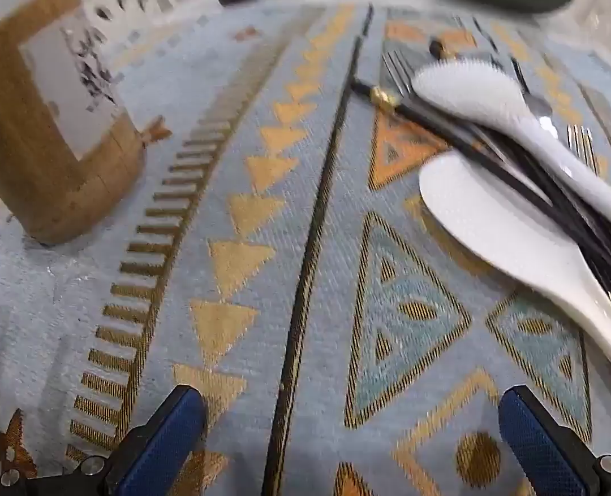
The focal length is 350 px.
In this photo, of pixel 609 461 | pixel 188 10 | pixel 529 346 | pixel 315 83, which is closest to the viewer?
pixel 609 461

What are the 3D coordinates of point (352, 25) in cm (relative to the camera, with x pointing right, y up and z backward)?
(4.1, 23.7, -31.1)

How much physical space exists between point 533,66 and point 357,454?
316 mm

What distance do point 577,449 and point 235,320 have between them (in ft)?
0.38

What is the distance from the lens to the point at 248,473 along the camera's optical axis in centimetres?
9.2

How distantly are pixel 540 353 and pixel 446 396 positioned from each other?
1.59 inches

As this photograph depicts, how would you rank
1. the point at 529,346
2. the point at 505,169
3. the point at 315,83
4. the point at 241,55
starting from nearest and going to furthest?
the point at 529,346 < the point at 505,169 < the point at 315,83 < the point at 241,55

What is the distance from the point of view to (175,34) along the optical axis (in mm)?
373

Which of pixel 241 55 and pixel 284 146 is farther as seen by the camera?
pixel 241 55

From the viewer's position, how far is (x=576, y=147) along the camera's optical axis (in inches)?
6.43

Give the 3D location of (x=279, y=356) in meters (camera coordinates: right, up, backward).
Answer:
(-0.009, -0.037, -0.114)

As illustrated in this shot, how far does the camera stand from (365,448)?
93 millimetres

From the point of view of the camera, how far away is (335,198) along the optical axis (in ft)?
0.50

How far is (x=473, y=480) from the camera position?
81 mm

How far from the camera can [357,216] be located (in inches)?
5.73

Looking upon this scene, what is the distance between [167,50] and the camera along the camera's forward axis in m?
0.33

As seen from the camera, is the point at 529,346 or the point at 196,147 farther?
the point at 196,147

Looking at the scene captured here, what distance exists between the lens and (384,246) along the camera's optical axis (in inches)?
5.34

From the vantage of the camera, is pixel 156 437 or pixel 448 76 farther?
pixel 448 76

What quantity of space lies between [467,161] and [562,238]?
2.33 inches

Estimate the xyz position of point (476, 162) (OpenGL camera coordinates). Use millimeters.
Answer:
(81, 44, -151)

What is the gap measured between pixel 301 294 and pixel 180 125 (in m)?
0.15

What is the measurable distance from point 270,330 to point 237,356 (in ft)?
0.05
